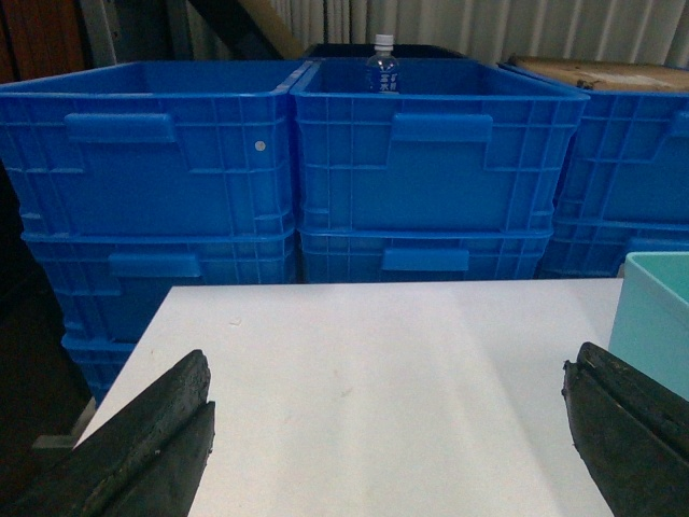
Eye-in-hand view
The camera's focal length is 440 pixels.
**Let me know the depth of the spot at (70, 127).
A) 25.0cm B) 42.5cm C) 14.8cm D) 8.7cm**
B) 42.5cm

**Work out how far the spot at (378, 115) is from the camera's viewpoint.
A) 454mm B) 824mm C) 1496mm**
A) 454mm

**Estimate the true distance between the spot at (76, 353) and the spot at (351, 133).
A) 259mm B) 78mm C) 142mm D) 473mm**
D) 473mm

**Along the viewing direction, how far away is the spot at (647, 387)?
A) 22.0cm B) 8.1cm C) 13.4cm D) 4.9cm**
B) 8.1cm

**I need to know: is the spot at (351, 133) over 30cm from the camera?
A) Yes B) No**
A) Yes

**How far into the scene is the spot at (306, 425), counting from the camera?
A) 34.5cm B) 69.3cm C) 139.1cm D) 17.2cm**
A) 34.5cm

